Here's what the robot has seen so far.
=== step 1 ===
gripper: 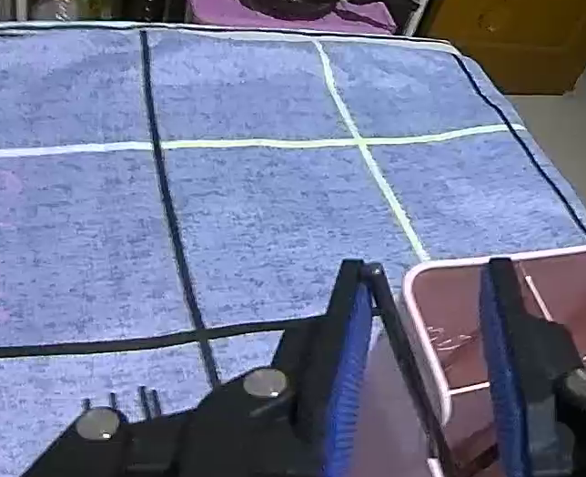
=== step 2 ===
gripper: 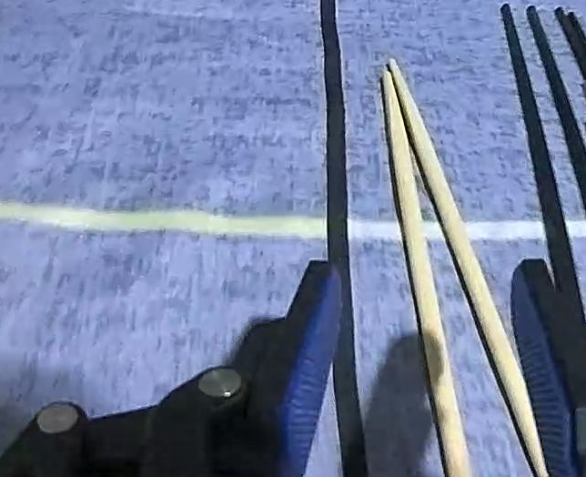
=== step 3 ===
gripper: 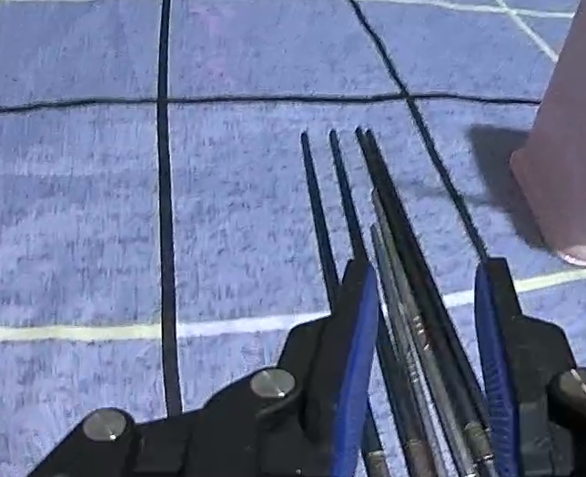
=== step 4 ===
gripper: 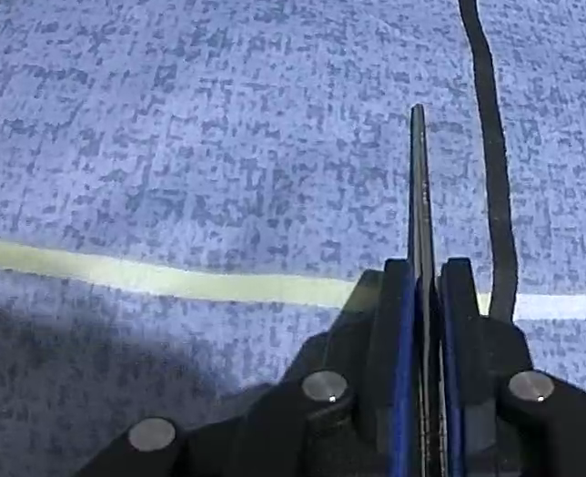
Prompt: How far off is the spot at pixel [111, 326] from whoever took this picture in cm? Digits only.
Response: 11.7

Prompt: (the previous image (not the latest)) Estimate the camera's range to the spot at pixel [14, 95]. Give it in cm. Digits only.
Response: 33.2

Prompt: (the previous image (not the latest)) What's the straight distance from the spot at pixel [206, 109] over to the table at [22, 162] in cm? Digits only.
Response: 12.0

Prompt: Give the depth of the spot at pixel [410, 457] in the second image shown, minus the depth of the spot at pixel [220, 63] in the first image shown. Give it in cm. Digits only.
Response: -32.5

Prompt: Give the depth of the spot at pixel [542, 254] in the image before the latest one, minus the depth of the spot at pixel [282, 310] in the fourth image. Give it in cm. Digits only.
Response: 16.9

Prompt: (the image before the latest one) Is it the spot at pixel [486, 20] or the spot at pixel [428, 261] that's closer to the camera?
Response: spot at pixel [428, 261]

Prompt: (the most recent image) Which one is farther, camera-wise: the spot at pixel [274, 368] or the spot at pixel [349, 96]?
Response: spot at pixel [349, 96]

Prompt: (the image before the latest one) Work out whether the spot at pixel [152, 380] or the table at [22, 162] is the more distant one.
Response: table at [22, 162]

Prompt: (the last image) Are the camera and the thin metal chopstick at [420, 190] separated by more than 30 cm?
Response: No.

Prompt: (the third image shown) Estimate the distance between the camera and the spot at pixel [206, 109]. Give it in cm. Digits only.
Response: 34.2

